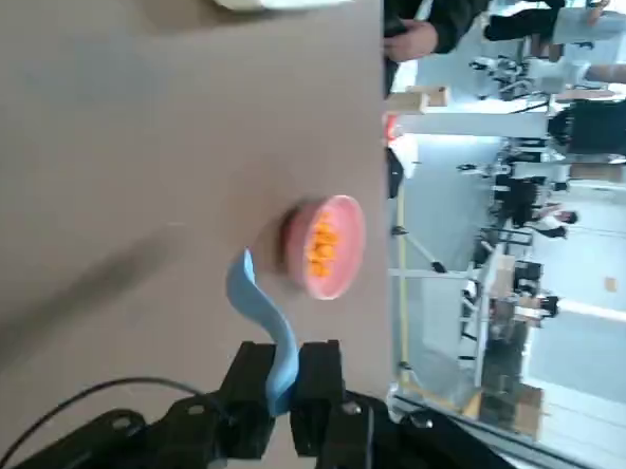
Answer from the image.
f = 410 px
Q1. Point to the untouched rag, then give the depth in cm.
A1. not in frame

Q2. What's the distance to the spot at pixel (473,6) from the camera position (cm)? Number only.
A2. 109.0

Q3. Find a pink bowl. Give the pixel, then the depth in cm.
A3. (325,246), 55.4 centimetres

Q4. What distance is the spot at pixel (290,24) from the camera at (cm)? Number only.
A4. 46.5

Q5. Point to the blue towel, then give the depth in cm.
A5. not found

